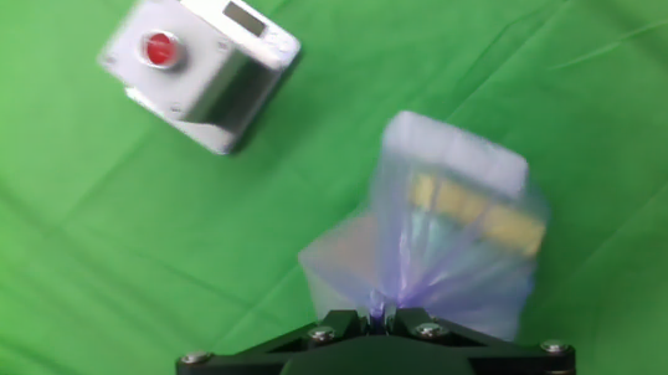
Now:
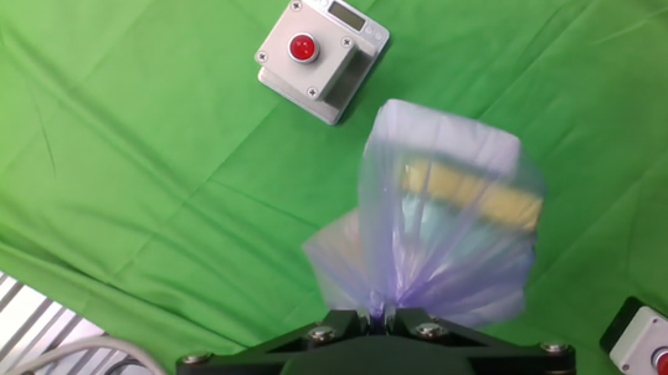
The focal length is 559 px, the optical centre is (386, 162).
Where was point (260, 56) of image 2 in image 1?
[108, 59]
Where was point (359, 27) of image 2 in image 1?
[259, 34]
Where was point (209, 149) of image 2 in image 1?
[68, 180]
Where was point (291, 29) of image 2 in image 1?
[145, 24]
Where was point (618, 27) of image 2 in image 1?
[584, 50]
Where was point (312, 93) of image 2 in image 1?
[176, 111]
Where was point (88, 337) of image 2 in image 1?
out of view
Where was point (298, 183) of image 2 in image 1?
[178, 227]
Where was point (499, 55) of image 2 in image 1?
[436, 77]
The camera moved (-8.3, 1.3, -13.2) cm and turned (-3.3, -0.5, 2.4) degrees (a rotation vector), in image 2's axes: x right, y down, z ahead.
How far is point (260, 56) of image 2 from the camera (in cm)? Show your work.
Same point in image 1: (108, 59)
Lens distortion: small
Corrected for the turn = (108, 59) rotated by (3.3, 0.5, -2.4) degrees = (106, 38)
Shift in x = 106 - 260 = -154 px
Pixels from centre = 106 - 386 = -280 px
Depth = (focal length * move right - pixels from centre * move ahead) / shift = (559 * (-8.3) - (-280) * (-13.2)) / (-154) = (-4639.7 - 3696) / (-154) = -8335.7 / (-154) = 54.1 cm
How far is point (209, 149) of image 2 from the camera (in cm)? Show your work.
Same point in image 1: (68, 180)
Lens distortion: small
Corrected for the turn = (68, 180) rotated by (3.3, 0.5, -2.4) degrees = (75, 161)
Shift in x = 75 - 209 = -134 px
Pixels from centre = 75 - 386 = -311 px
Depth = (focal length * move right - pixels from centre * move ahead) / shift = (559 * (-8.3) - (-311) * (-13.2)) / (-134) = (-4639.7 - 4105.2) / (-134) = -8744.9 / (-134) = 65.3 cm
